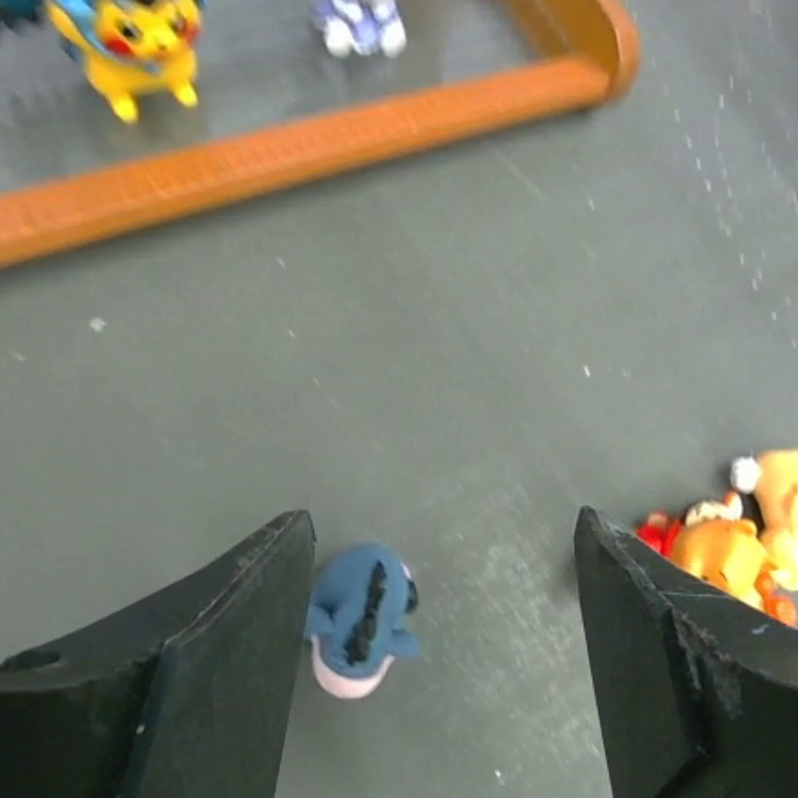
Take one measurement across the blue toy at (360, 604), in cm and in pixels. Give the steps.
Actual size ≈ 3.9 cm
Endpoints: (359, 546), (364, 695)
Size in pixels = sqrt((364 - 359)^2 + (695 - 546)^2) = 149 px
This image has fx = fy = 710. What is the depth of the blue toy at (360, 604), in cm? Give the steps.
Distance = focal length * actual size / size in pixels = 710 * 3.9 / 149 = 18.6 cm
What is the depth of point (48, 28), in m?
0.250
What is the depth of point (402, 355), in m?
0.247
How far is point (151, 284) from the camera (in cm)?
23.1
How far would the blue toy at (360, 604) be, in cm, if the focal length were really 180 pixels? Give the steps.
Distance = focal length * actual size / size in pixels = 180 * 3.9 / 149 = 4.7 cm
